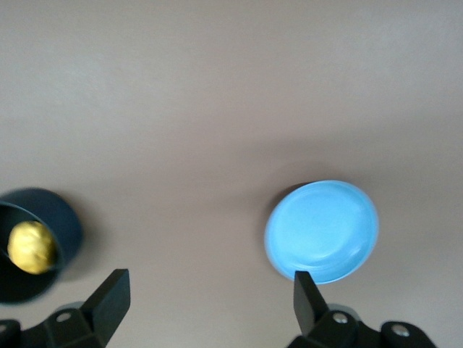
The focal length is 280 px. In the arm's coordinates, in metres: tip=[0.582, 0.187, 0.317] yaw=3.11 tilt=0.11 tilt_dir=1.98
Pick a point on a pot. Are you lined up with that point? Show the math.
Pot: pixel (43, 217)
Going straight down, the gripper lands at: (216, 170)
Offset right in the image: about -0.254 m
Offset up in the image: about -0.051 m
Image right, in the arm's axes = (cos(yaw), sin(yaw)) = (cos(3.11), sin(3.11)) = (-1.000, 0.032)
Image up, in the arm's axes = (-sin(yaw), cos(yaw)) = (-0.032, -1.000)
Move = offset right * image right + offset up * image up = -0.254 * (-1.000, 0.032) + (-0.051) * (-0.032, -1.000) = (0.256, 0.043) m
Goal = tip + move = (0.582, 0.187) + (0.256, 0.043) = (0.838, 0.230) m
Length of the move = sqrt(0.256^2 + 0.043^2) = 0.260 m
Lined up (within 0.02 m)? 0.260 >= 0.02, so no
